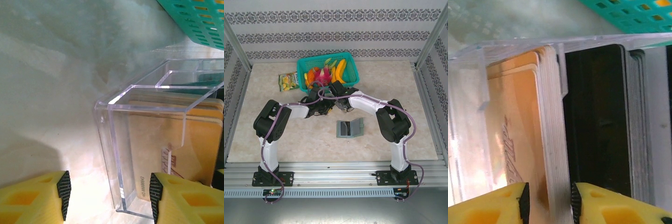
the thin rectangular credit cards at (x=596, y=123) distance from lens (inches) = 3
Wrist image vertical direction from the tool axis for the thin rectangular credit cards at (x=596, y=123) = up
L/R of the thin rectangular credit cards at (x=596, y=123) w.r.t. gripper = right
